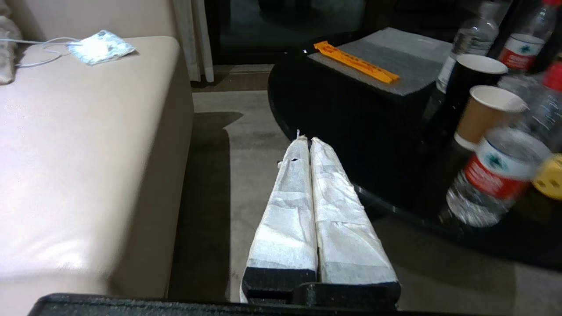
foreground pick, the surface at (283, 24) vs the surface at (133, 113) - The surface at (133, 113).
foreground pick, the surface at (223, 206) vs the surface at (171, 113) - The surface at (171, 113).
foreground pick, the surface at (548, 267) vs the surface at (318, 28) - The surface at (548, 267).
